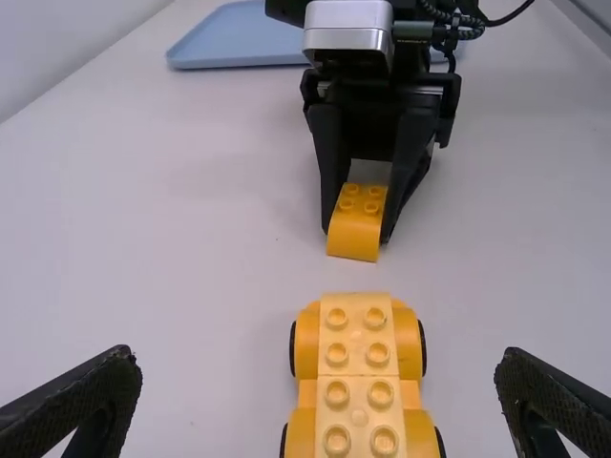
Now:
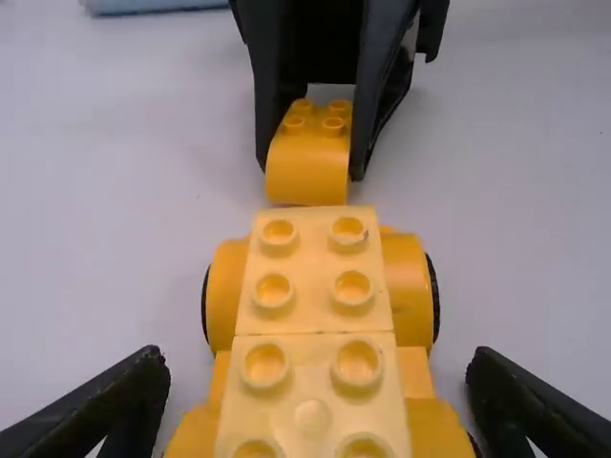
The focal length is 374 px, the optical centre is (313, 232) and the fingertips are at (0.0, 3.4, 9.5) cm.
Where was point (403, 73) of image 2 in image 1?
[423, 165]
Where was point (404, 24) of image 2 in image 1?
[423, 147]
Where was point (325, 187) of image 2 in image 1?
[364, 248]
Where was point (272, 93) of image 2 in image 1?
[332, 187]
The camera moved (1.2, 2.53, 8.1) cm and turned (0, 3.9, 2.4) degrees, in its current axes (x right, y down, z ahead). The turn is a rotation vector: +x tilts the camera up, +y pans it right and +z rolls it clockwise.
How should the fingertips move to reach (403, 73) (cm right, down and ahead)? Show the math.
In image 1: (423, 165)
Lens distortion: small
Without the rotation = (423, 165) rotated by (0, -3.9, -2.4) degrees = (393, 162)
Shift in y = 162 − 73 = 89 px
Pixels from centre = 162 − 232 = -70 px
Depth = (focal length × move down − pixels from centre × move ahead) ÷ shift = (374 × 2.53 − (-70) × 8.1) ÷ 89 = (946.22 − (-567)) ÷ 89 = 1513.22 ÷ 89 = 17.0 cm
Right of the camera = (x − centre x) × depth ÷ focal length = (403 − 313) × 17.0 ÷ 374 = 4.1 cm
Down from the camera = (y − centre y) × depth ÷ focal length = (73 − 232) × 17.0 ÷ 374 = -7.2 cm
Offset = (right, down, depth) − fingertips = (4.1, -7.2, 17.0) − (0.0, 3.4, 9.5) = (4.1, -10.6, 7.5) cm
Between the fingers? no
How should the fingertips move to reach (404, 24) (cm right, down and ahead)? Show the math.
In image 1: (423, 147)
Lens distortion: small
Without the rotation = (423, 147) rotated by (0, -3.9, -2.4) degrees = (392, 145)
Shift in y = 145 − 24 = 121 px
Pixels from centre = 145 − 232 = -87 px
Depth = (focal length × move down − pixels from centre × move ahead) ÷ shift = (374 × 2.53 − (-87) × 8.1) ÷ 121 = (946.22 − (-704.7)) ÷ 121 = 1650.92 ÷ 121 = 13.6 cm
Right of the camera = (x − centre x) × depth ÷ focal length = (404 − 313) × 13.6 ÷ 374 = 3.3 cm
Down from the camera = (y − centre y) × depth ÷ focal length = (24 − 232) × 13.6 ÷ 374 = -7.6 cm
Offset = (right, down, depth) − fingertips = (3.3, -7.6, 13.6) − (0.0, 3.4, 9.5) = (3.3, -11.0, 4.1) cm
Between the fingers? no
